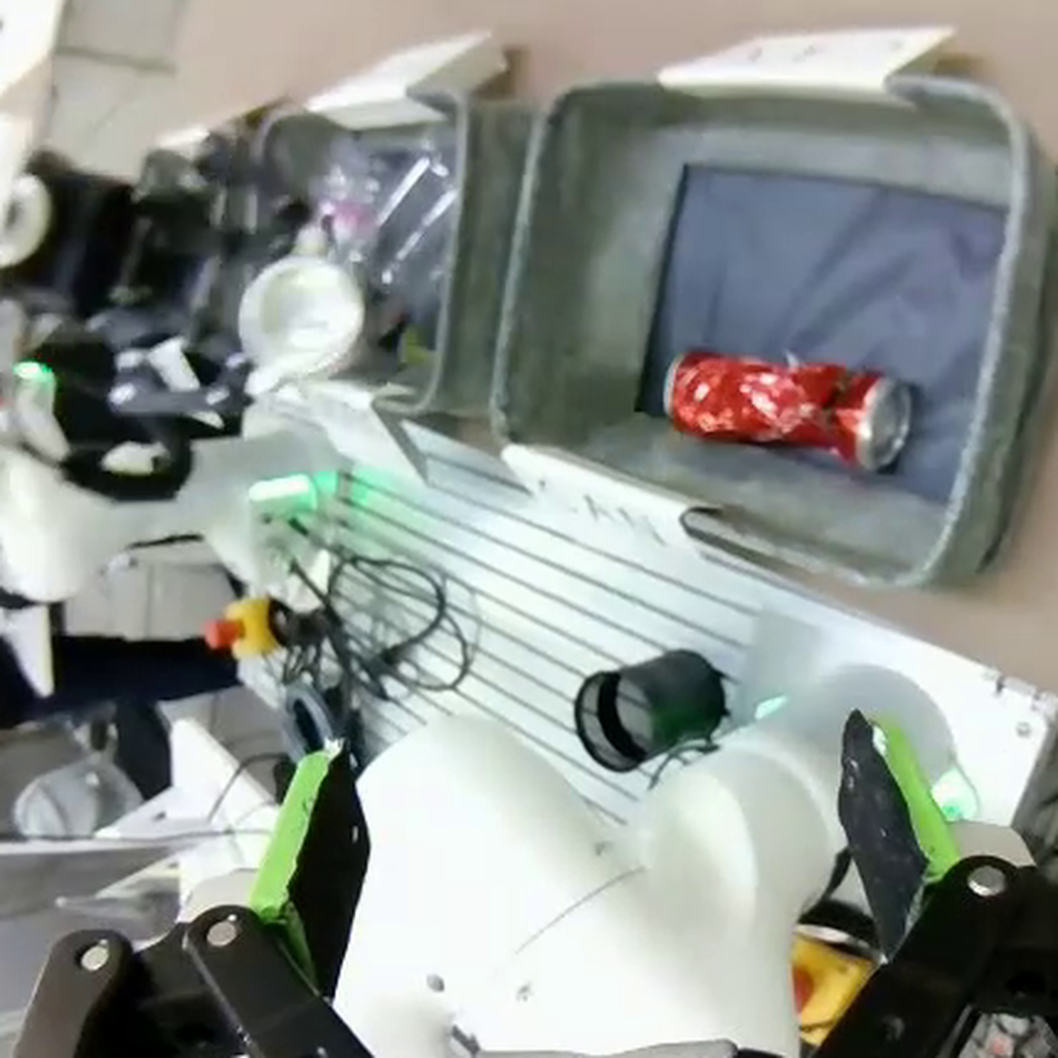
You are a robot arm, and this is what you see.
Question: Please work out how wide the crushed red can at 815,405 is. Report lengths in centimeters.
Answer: 4.3 centimeters.

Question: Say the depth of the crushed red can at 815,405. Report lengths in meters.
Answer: 0.457 meters.

